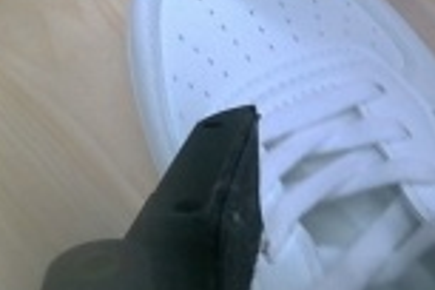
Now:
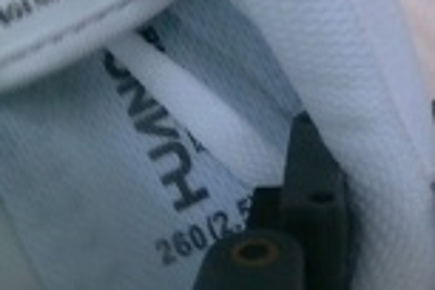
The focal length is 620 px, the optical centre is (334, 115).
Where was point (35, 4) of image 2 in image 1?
out of view
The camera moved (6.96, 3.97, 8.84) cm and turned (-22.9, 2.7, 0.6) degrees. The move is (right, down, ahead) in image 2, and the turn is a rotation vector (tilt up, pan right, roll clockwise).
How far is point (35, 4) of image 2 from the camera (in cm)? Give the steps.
Same point in image 1: out of view, so can't triangulate
Depth by eye ≈ 8.5 cm
